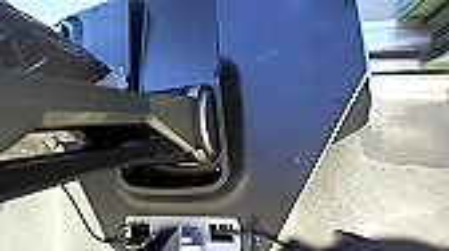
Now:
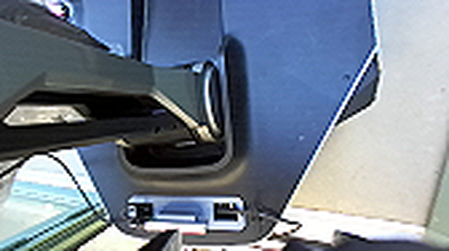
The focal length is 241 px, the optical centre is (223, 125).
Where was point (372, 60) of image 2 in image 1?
[364, 84]
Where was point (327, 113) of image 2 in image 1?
[322, 134]
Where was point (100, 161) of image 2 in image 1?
[97, 181]
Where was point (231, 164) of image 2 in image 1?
[226, 185]
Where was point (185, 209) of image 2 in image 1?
[182, 230]
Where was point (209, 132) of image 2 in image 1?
[204, 153]
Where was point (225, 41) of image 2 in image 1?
[221, 64]
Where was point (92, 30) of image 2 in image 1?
[92, 49]
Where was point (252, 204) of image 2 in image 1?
[249, 225]
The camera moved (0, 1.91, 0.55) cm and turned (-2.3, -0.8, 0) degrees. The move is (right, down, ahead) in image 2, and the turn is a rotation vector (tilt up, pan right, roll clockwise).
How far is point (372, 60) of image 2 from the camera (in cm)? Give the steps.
Same point in image 1: (364, 84)
Lens distortion: small
With the camera's turn undone = (364, 84) rotated by (2.3, 0.8, 0) degrees = (370, 74)
Shift in y = 74 - 60 = 14 px
Pixels from centre = 74 - 125 = -51 px
Depth = (focal length * move down - pixels from centre * move ahead) / shift = (241 * 1.91 - (-51) * 0.55) / 14 = (460.31 - (-28.05)) / 14 = 488.36 / 14 = 34.9 cm
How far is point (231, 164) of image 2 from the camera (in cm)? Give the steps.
Same point in image 1: (226, 185)
Lens distortion: small
With the camera's turn undone = (226, 185) rotated by (2.3, 0.8, 0) degrees = (229, 175)
Shift in y = 175 - 164 = 11 px
Pixels from centre = 175 - 125 = 50 px
Depth = (focal length * move down - pixels from centre * move ahead) / shift = (241 * 1.91 - 50 * 0.55) / 11 = (460.31 - 27.5) / 11 = 432.81 / 11 = 39.3 cm
